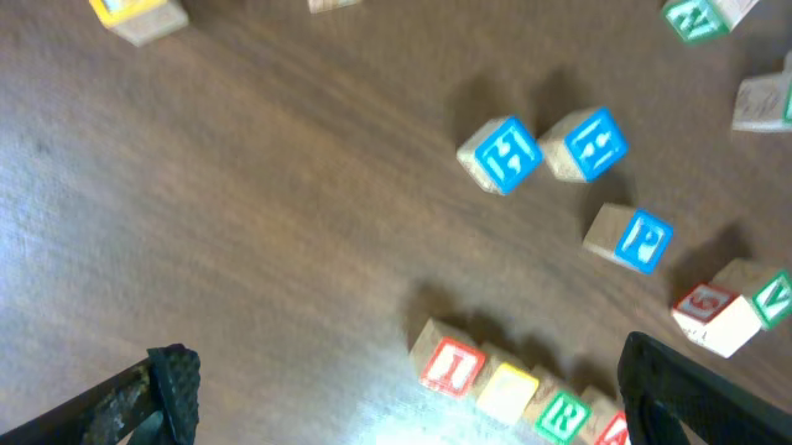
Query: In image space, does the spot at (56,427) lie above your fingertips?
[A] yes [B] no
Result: B
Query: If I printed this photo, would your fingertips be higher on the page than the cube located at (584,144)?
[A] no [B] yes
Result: A
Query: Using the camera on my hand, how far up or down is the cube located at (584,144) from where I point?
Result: Up: 1.4 cm
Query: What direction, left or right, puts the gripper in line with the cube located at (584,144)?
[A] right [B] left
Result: A
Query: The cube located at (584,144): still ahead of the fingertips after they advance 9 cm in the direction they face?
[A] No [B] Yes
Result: B
